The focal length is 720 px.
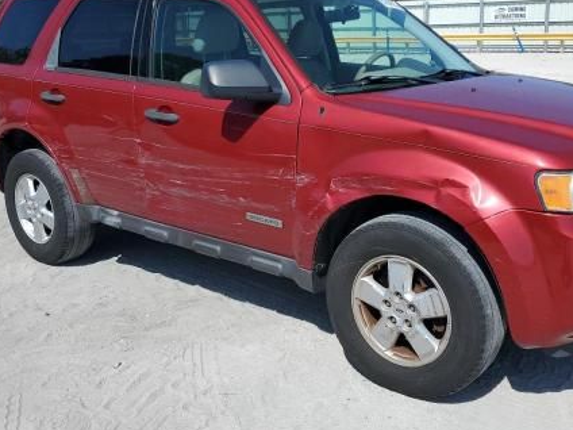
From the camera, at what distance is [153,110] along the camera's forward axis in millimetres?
4042

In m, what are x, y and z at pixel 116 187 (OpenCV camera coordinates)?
(-1.02, -0.17, 4.46)

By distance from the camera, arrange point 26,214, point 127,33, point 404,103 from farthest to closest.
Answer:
1. point 26,214
2. point 127,33
3. point 404,103

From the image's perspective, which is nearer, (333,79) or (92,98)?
(333,79)

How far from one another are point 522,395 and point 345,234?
1.12 m

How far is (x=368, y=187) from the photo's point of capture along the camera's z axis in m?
3.17

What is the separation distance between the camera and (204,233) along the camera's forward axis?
159 inches

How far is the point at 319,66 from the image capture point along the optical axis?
3662 mm

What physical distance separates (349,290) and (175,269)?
2000 mm

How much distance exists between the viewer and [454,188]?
2.89 meters

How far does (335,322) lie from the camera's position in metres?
3.48

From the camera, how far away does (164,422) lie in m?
3.22

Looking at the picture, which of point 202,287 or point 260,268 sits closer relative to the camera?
point 260,268

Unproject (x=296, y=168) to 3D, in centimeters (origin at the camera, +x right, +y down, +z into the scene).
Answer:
(5, -22, 345)

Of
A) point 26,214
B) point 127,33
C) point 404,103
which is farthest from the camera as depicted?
point 26,214

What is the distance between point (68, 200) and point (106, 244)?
871 millimetres

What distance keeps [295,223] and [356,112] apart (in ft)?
2.10

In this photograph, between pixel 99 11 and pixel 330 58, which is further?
pixel 99 11

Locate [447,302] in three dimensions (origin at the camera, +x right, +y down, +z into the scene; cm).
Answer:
(68, 37, 301)

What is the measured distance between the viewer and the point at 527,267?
2.78 metres

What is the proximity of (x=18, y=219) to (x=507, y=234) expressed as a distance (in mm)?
3679

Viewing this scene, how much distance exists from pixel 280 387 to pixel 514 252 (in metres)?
1.31

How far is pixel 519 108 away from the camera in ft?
10.4
